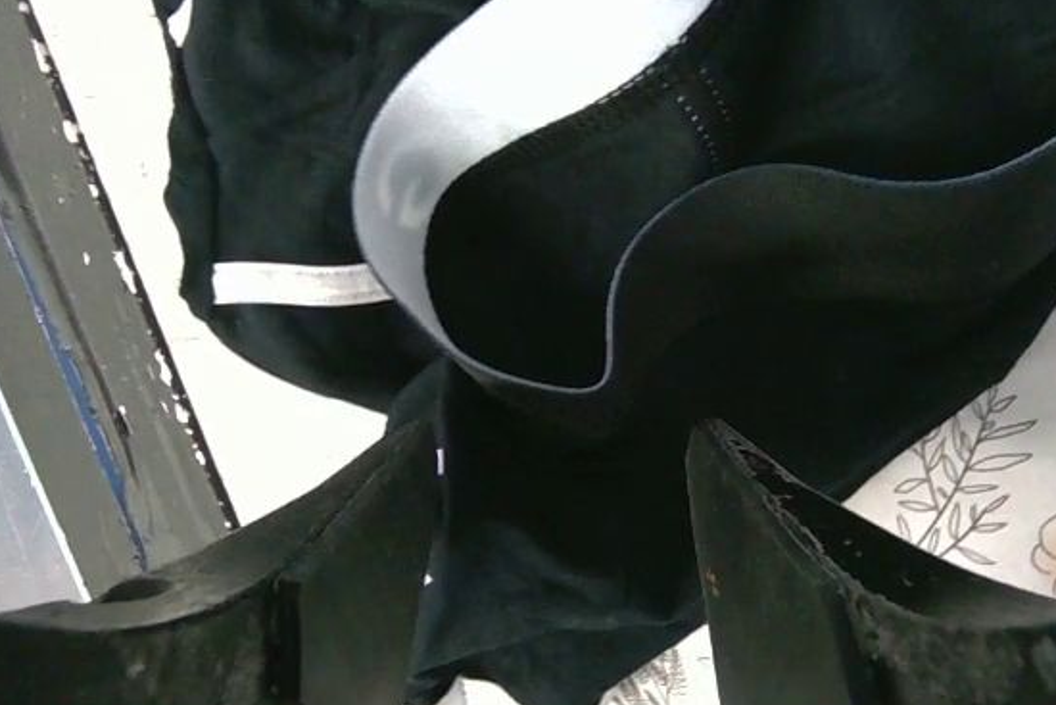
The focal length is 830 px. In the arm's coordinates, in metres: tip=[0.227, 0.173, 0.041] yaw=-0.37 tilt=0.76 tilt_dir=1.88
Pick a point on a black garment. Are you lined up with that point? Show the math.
Black garment: pixel (893, 58)
Spot straight below the gripper: (569, 431)
Gap right in the picture ≈ 0.046 m
Gap up in the picture ≈ 0.064 m
Picture right, in the arm's axes = (cos(yaw), sin(yaw)) = (cos(-0.37), sin(-0.37)) = (0.932, -0.362)
Picture up, in the arm's axes = (-sin(yaw), cos(yaw)) = (0.362, 0.932)
Move = gap right × picture right + gap up × picture up = 0.046 × (0.932, -0.362) + 0.064 × (0.362, 0.932) = (0.066, 0.043) m
New position = tip + move = (0.227, 0.173) + (0.066, 0.043) = (0.293, 0.216) m
Distance to move = √(0.066² + 0.043²) = 0.079 m
Lined up (within 0.02 m)? 0.079 ≥ 0.02, so no
